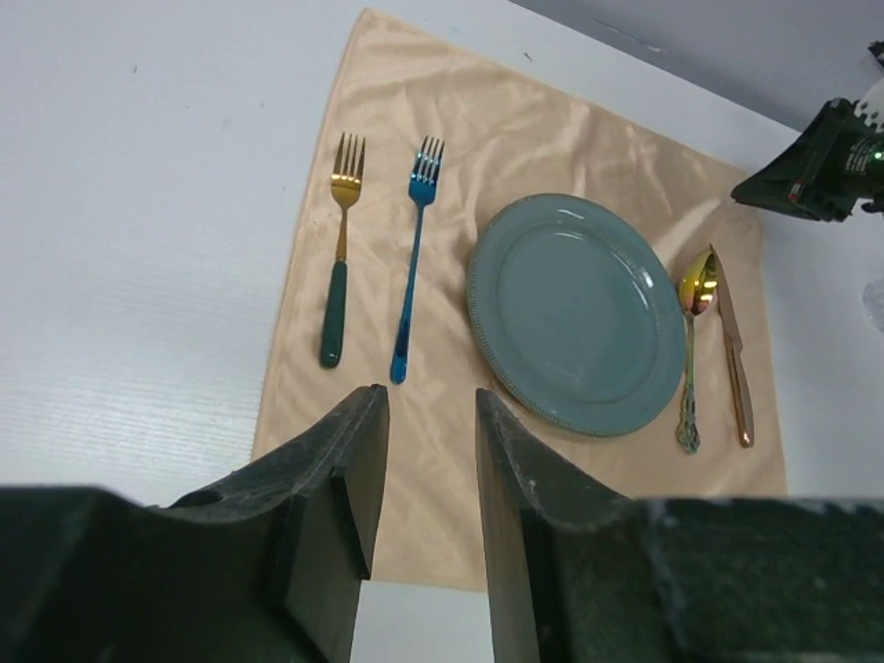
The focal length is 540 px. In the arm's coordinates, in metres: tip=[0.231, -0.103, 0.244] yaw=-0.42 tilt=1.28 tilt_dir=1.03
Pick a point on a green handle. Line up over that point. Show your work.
Green handle: at (333, 325)
Going straight down, the gripper lands at: (306, 476)
Error right in the picture: about 0.006 m
Error up in the picture: about 0.104 m
Picture right, in the arm's axes = (cos(yaw), sin(yaw)) = (cos(-0.42), sin(-0.42)) = (0.913, -0.408)
Picture up, in the arm's axes = (-sin(yaw), cos(yaw)) = (0.408, 0.913)
Move = error right * picture right + error up * picture up = 0.006 * (0.913, -0.408) + 0.104 * (0.408, 0.913) = (0.048, 0.093) m
Target = tip + move = (0.231, -0.103) + (0.048, 0.093) = (0.279, -0.010) m
Distance to move = sqrt(0.048^2 + 0.093^2) = 0.105 m
Lined up before moving (within 0.02 m)? 0.105 >= 0.02, so no
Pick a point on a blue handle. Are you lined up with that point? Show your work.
Blue handle: at (401, 352)
Going straight down, the gripper lands at: (306, 476)
Error right in the picture: about 0.059 m
Error up in the picture: about 0.092 m
Picture right, in the arm's axes = (cos(yaw), sin(yaw)) = (cos(-0.42), sin(-0.42)) = (0.913, -0.408)
Picture up, in the arm's axes = (-sin(yaw), cos(yaw)) = (0.408, 0.913)
Move = error right * picture right + error up * picture up = 0.059 * (0.913, -0.408) + 0.092 * (0.408, 0.913) = (0.091, 0.060) m
Target = tip + move = (0.231, -0.103) + (0.091, 0.060) = (0.322, -0.043) m
Distance to move = sqrt(0.091^2 + 0.060^2) = 0.109 m
Lined up (within 0.02 m)? 0.109 >= 0.02, so no
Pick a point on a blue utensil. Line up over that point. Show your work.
Blue utensil: at (424, 173)
Going straight down, the gripper lands at: (306, 476)
Error right in the picture: about 0.071 m
Error up in the picture: about 0.252 m
Picture right, in the arm's axes = (cos(yaw), sin(yaw)) = (cos(-0.42), sin(-0.42)) = (0.913, -0.408)
Picture up, in the arm's axes = (-sin(yaw), cos(yaw)) = (0.408, 0.913)
Move = error right * picture right + error up * picture up = 0.071 * (0.913, -0.408) + 0.252 * (0.408, 0.913) = (0.168, 0.201) m
Target = tip + move = (0.231, -0.103) + (0.168, 0.201) = (0.399, 0.098) m
Distance to move = sqrt(0.168^2 + 0.201^2) = 0.262 m
Lined up before moving (within 0.02 m)? 0.262 >= 0.02, so no
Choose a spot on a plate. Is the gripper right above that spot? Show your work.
Plate: at (575, 314)
Going straight down, the gripper lands at: (306, 476)
Error right in the picture: about 0.212 m
Error up in the picture: about 0.147 m
Picture right, in the arm's axes = (cos(yaw), sin(yaw)) = (cos(-0.42), sin(-0.42)) = (0.913, -0.408)
Picture up, in the arm's axes = (-sin(yaw), cos(yaw)) = (0.408, 0.913)
Move = error right * picture right + error up * picture up = 0.212 * (0.913, -0.408) + 0.147 * (0.408, 0.913) = (0.254, 0.048) m
Target = tip + move = (0.231, -0.103) + (0.254, 0.048) = (0.485, -0.055) m
Distance to move = sqrt(0.254^2 + 0.048^2) = 0.258 m
Lined up (within 0.02 m)? 0.258 >= 0.02, so no
